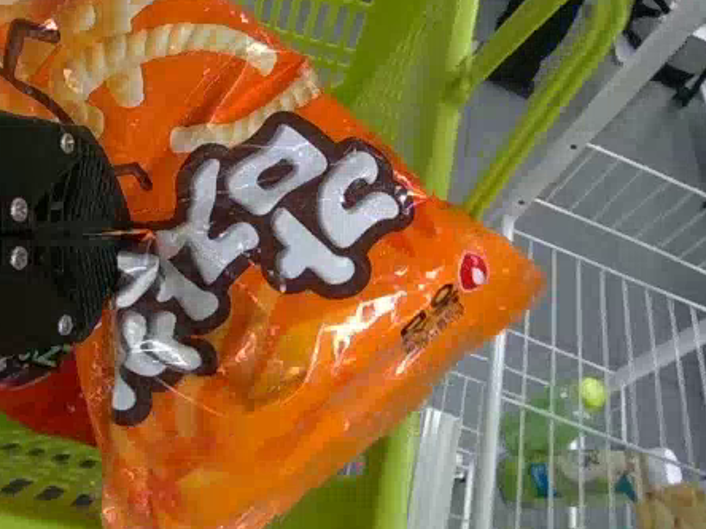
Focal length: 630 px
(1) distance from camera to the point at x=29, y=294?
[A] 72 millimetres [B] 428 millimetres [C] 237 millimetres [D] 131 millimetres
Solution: D
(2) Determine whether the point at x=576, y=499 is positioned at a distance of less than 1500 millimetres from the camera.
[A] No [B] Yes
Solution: B
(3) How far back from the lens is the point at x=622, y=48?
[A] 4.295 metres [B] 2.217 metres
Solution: B
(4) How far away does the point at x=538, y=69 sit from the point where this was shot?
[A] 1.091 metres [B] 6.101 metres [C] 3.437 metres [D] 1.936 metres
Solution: D
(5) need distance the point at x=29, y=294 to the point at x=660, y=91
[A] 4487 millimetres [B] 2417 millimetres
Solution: B
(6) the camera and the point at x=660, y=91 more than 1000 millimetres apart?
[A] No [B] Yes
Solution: B
